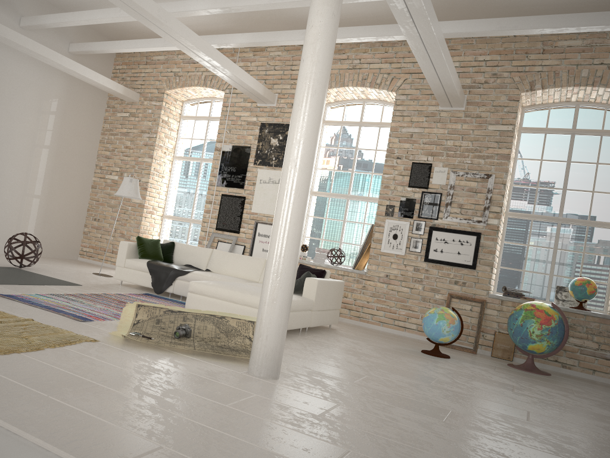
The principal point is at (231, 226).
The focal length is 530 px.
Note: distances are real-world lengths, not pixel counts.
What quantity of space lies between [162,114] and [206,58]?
3324 millimetres

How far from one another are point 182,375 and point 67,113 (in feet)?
27.5

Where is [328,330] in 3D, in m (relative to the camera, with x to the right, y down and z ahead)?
(1.30, 1.39, 7.13)

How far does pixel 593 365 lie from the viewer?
22.2ft

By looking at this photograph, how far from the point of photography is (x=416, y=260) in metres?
8.00

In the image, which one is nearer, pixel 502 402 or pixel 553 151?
pixel 502 402

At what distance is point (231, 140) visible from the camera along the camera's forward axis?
9.86 meters

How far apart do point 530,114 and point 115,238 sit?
7798 millimetres

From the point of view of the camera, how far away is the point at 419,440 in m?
3.06

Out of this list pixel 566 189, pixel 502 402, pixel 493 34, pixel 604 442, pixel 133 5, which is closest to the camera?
pixel 604 442

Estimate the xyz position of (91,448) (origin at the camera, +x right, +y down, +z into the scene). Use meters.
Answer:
(-0.58, 0.92, 2.19)

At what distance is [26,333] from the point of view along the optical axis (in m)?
3.98

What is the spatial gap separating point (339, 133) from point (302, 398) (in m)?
6.83

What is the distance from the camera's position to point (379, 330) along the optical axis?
26.5ft

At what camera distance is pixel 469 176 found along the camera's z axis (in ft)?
25.4

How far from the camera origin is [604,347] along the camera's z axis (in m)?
6.74

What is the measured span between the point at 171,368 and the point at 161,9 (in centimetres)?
468

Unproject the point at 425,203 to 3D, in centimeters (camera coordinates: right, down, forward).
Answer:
(291, -34, 801)

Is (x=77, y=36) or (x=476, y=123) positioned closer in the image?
(x=476, y=123)

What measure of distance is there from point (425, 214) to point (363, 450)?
586 cm

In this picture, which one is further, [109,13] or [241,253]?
[241,253]

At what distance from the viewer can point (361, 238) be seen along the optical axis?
9.15 meters

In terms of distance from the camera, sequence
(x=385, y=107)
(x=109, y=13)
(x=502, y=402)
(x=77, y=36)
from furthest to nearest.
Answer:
(x=77, y=36) → (x=385, y=107) → (x=109, y=13) → (x=502, y=402)
